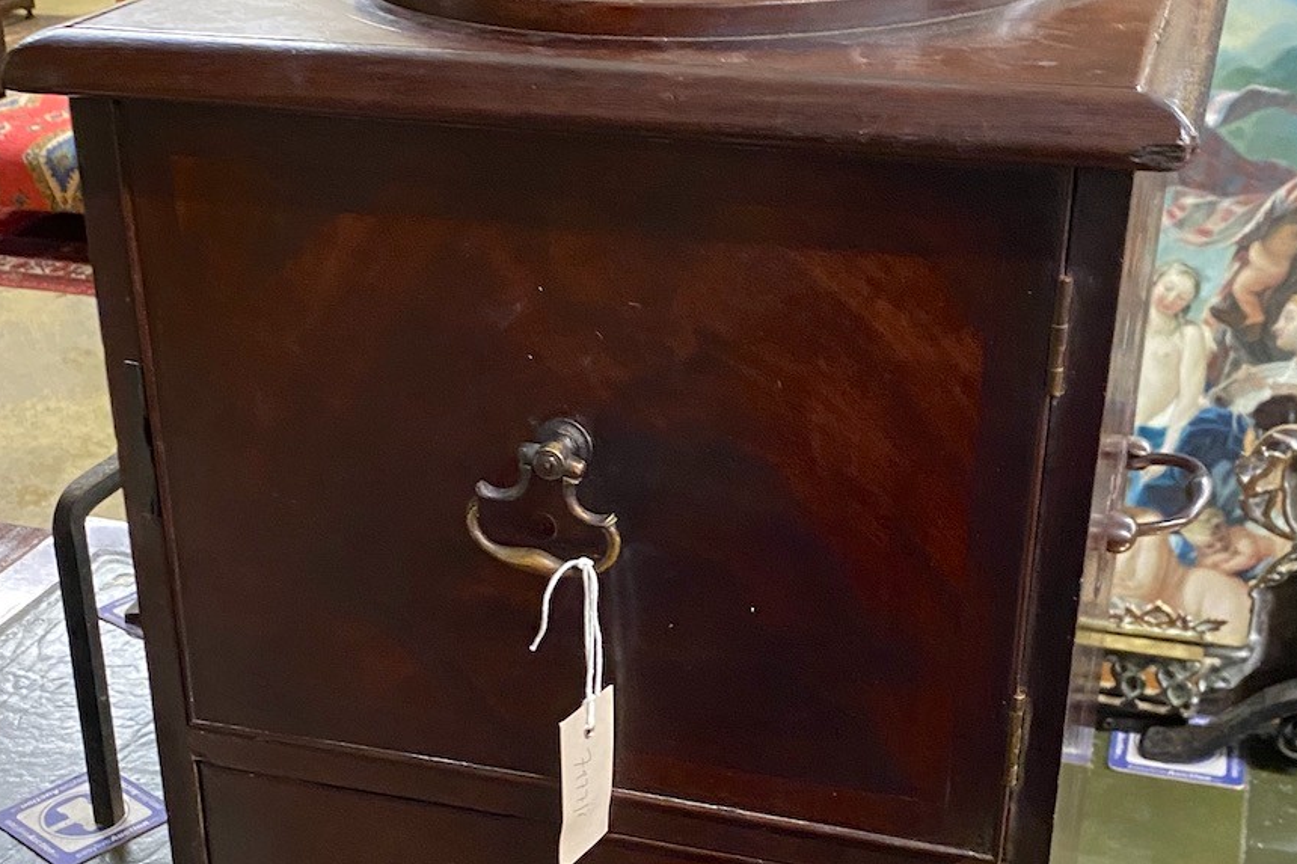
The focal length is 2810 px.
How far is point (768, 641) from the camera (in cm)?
107.0
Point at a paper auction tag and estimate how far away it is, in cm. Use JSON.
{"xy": [587, 775], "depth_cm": 110.3}
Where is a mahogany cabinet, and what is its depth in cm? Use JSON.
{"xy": [780, 581], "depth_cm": 105.8}
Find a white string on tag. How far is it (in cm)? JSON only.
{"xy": [587, 634], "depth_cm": 107.9}
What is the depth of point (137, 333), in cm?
109.9
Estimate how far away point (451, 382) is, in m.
1.061
